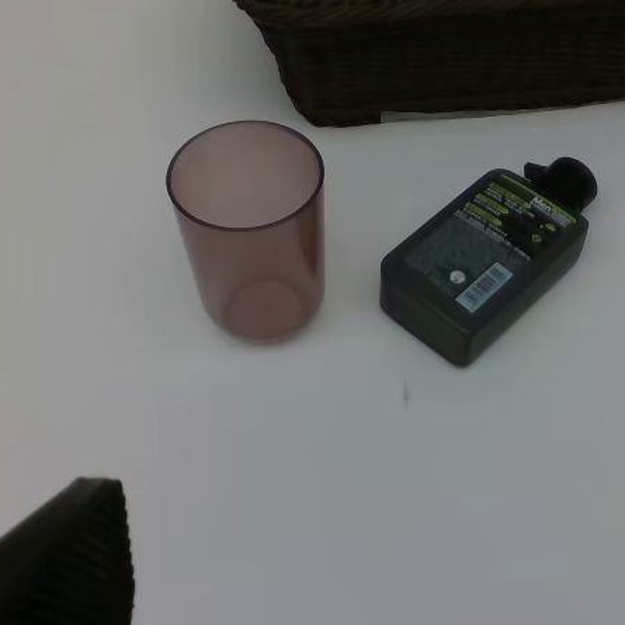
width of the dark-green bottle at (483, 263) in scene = 7.0 centimeters.
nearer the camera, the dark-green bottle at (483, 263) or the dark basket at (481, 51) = The dark-green bottle.
